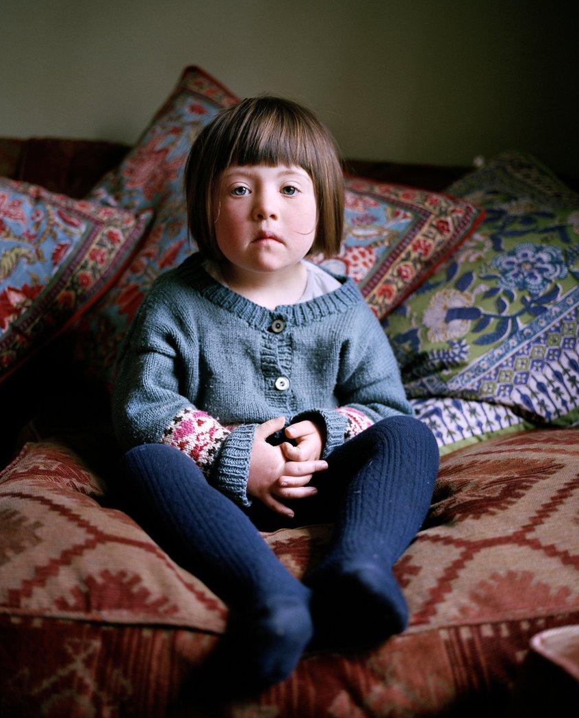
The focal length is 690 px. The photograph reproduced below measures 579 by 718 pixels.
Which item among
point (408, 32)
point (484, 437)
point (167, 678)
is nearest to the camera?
point (167, 678)

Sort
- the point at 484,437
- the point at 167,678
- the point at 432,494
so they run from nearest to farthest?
the point at 167,678 → the point at 432,494 → the point at 484,437

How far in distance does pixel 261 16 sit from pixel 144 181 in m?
0.66

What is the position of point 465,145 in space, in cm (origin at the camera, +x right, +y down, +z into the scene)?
(48, -58, 190)

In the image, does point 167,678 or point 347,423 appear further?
point 347,423

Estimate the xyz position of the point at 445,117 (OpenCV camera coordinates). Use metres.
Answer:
(0.42, -0.65, 1.89)

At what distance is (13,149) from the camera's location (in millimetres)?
1729

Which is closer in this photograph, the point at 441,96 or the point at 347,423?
the point at 347,423

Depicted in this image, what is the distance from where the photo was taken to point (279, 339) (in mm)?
1072

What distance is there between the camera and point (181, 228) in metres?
1.38

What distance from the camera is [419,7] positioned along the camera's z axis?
1.81 m

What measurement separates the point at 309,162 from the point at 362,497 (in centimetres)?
50

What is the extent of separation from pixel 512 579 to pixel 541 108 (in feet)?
4.93

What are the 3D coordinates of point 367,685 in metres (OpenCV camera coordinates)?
(0.07, 0.31, 0.66)

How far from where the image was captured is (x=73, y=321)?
1.37 metres

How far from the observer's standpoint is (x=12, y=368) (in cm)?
128

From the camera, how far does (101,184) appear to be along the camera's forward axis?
1580mm

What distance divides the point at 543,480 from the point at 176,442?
1.61 ft

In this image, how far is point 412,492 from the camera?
0.86m

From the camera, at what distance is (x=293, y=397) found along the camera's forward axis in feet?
3.57

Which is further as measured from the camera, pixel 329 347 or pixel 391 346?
pixel 391 346

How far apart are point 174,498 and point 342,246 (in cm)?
69

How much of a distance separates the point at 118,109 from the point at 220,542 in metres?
1.54
